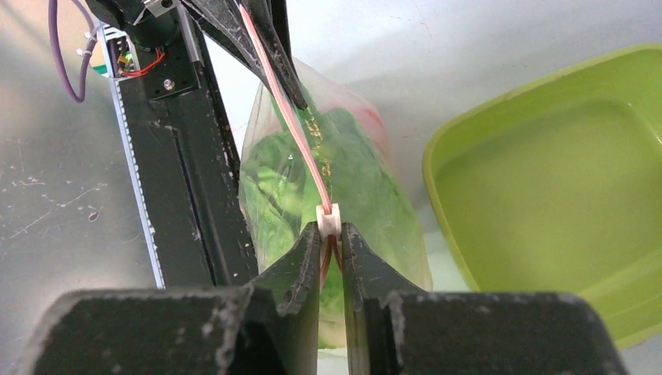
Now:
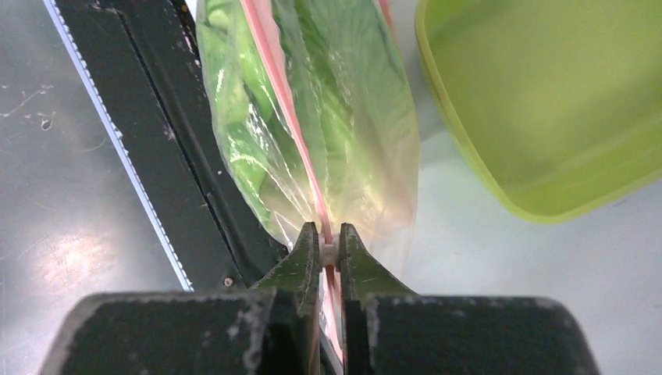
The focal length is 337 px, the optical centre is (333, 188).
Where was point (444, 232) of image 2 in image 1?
hidden
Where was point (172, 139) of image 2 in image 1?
[197, 240]
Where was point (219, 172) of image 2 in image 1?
[235, 274]
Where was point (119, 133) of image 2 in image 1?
[153, 230]
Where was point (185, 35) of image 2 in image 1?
[224, 150]
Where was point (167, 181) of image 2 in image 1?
[186, 278]
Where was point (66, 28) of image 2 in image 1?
[129, 138]
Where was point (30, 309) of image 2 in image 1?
out of view
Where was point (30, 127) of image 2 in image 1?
[80, 218]
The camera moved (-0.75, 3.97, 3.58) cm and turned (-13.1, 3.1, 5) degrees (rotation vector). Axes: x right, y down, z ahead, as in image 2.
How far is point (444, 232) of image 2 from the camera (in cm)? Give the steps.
Match in image 1: hidden, so can't triangulate
Estimated depth ≈ 40.3 cm
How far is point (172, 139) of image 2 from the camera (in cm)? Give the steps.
Match in image 1: (197, 240)
Lens distortion: small
Corrected for the turn = (197, 240) rotated by (13.1, -3.1, -5) degrees = (179, 175)
Disparity in y = 175 − 139 = 36 px
Pixels from centre = 175 − 188 = -13 px
Depth = (focal length × move down − pixels from centre × move ahead) / disparity = (337 × 3.97 − (-13) × 3.58) / 36 = (1337.89 − (-46.54)) / 36 = 1384.43 / 36 = 38.5 cm
